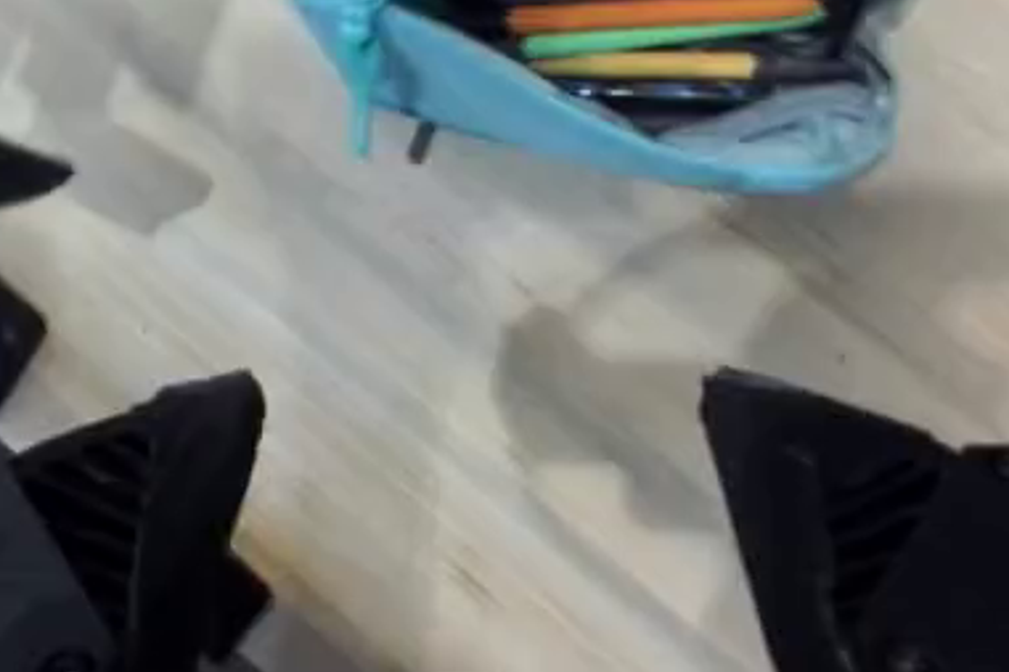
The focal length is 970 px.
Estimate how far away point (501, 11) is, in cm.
37.5
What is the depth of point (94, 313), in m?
0.48
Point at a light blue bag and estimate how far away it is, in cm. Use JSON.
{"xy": [419, 67], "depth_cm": 35.6}
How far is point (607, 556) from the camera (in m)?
0.44
